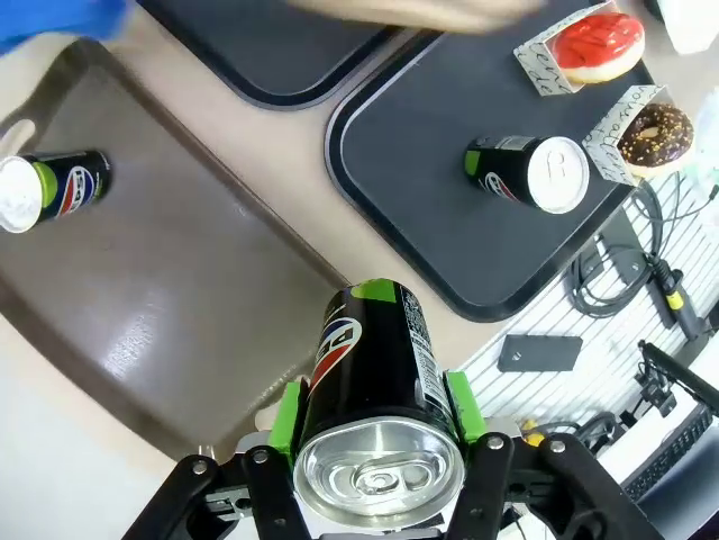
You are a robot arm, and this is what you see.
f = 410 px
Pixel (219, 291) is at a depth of 358 millimetres.
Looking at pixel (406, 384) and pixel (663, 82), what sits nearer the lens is pixel (406, 384).
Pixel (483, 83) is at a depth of 325 millimetres.
